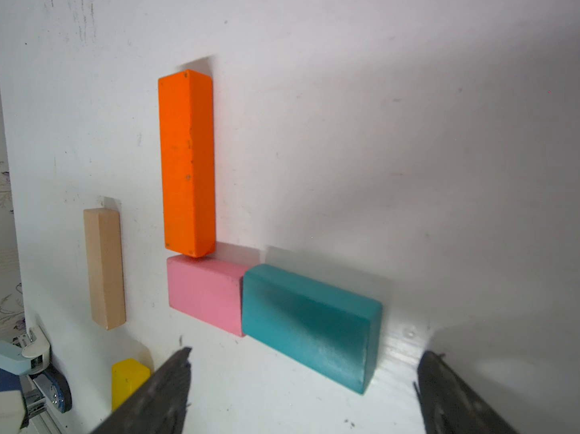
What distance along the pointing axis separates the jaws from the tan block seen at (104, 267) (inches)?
3.9 inches.

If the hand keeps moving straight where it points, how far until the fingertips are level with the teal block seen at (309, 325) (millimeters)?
14 millimeters.

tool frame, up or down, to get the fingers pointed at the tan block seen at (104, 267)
Down.

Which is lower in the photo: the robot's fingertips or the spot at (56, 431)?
The spot at (56, 431).

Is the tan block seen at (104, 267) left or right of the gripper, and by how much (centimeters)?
Left by 14.9 centimeters.

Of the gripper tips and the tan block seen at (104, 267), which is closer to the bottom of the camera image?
The gripper tips.

